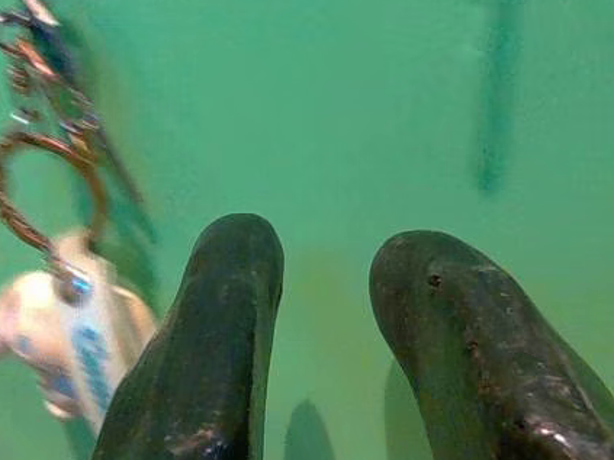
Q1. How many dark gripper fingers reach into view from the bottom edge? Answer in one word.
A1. Two

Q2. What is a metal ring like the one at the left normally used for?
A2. Holding keys or charms together

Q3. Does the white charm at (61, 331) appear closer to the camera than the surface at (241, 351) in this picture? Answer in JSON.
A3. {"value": false}

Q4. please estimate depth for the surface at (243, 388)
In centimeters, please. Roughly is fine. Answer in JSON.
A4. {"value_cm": 6}

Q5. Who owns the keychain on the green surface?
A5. The photo can't tell

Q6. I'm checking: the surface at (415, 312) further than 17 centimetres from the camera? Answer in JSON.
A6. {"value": false}

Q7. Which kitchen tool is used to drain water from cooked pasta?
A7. A colander

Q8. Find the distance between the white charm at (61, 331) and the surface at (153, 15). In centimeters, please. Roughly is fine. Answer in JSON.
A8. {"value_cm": 7}

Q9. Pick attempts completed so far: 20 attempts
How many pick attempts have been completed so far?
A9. 20 attempts

